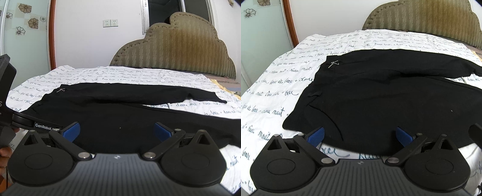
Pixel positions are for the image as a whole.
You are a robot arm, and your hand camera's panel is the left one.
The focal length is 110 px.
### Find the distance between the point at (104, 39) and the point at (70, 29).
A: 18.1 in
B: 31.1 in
A

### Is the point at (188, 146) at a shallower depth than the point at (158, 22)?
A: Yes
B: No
A

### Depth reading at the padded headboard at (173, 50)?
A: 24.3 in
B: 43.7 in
B

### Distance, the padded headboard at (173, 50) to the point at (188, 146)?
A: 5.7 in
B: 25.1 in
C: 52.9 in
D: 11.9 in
C

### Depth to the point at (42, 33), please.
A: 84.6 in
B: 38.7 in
B

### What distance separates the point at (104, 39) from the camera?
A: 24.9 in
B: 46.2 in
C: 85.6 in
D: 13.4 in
B

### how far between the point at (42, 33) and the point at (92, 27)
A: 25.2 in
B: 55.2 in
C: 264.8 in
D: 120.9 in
A

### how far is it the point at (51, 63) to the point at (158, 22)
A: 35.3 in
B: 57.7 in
B

